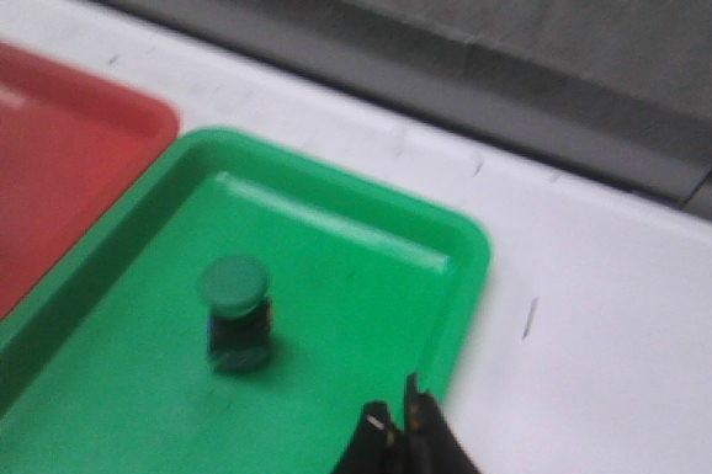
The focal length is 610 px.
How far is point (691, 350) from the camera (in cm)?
45.6
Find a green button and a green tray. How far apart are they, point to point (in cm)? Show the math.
Green button: pixel (234, 283), depth ≈ 33.7 cm
Green tray: pixel (157, 464), depth ≈ 34.5 cm
Difference in the image plane ≈ 11.2 cm
Depth difference = 34.5 − 33.7 = 0.8 cm
Distance = √(difference in the image plane² + depth difference²) = √(11.2² + 0.8²) = 11.2 cm
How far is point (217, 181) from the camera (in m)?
0.487
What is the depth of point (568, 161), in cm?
56.1
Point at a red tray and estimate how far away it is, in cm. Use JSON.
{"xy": [80, 134], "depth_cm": 49.7}
